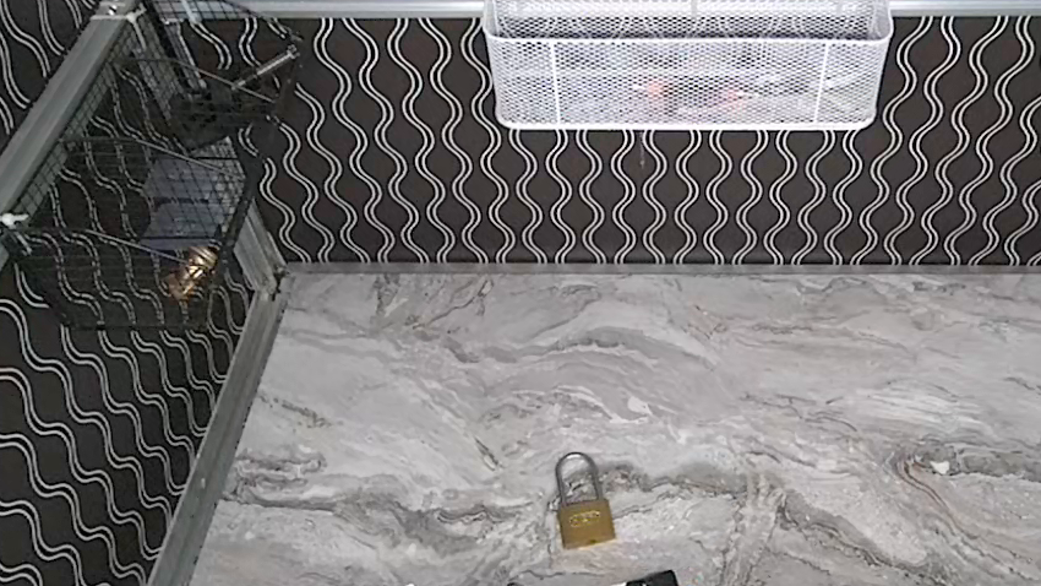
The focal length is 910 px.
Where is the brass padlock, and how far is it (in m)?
(581, 520), 0.982 m
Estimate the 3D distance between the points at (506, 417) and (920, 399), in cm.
49.7
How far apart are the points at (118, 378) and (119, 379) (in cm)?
0.2
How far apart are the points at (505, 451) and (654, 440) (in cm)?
17.4
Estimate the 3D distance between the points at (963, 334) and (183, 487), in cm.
97.0
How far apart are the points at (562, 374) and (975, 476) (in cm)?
49.6
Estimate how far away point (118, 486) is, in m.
0.93
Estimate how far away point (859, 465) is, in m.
1.04
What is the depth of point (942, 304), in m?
1.20
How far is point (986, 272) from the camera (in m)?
1.25
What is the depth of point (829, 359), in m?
1.15
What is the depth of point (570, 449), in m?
1.05
